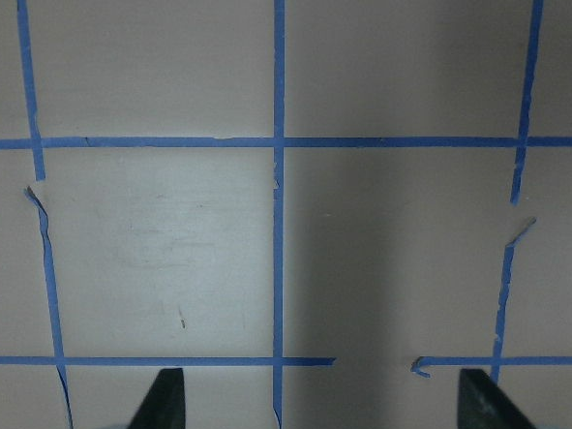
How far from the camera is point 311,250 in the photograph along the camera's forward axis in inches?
18.23

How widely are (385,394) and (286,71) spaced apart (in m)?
0.36

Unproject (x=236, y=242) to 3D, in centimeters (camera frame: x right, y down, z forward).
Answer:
(-5.1, 2.9, 46.1)

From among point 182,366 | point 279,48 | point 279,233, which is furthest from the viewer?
point 182,366

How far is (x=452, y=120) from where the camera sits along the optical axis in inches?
17.12

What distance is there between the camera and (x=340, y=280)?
470mm

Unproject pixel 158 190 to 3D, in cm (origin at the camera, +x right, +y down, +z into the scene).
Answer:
(-12.8, -2.4, 44.9)

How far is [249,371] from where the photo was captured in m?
0.49

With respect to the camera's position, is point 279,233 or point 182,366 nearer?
point 279,233

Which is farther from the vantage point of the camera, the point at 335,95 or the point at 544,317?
the point at 544,317

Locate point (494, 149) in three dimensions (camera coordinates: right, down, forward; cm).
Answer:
(20.5, -6.4, 44.1)

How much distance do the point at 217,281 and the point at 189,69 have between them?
0.701 ft

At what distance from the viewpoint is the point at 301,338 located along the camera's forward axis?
1.589 feet

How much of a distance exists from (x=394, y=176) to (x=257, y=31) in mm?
191

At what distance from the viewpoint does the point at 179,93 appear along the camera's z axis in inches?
16.88

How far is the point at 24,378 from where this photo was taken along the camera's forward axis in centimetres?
49.5

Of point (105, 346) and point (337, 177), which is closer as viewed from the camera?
point (337, 177)

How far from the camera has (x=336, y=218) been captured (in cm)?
45.6

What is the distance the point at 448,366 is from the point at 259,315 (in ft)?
0.71

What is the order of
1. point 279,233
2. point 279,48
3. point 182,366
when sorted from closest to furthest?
point 279,48 → point 279,233 → point 182,366

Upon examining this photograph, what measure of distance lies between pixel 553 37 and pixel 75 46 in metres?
0.45

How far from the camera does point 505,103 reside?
43.2 cm

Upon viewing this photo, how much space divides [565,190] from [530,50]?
142 mm
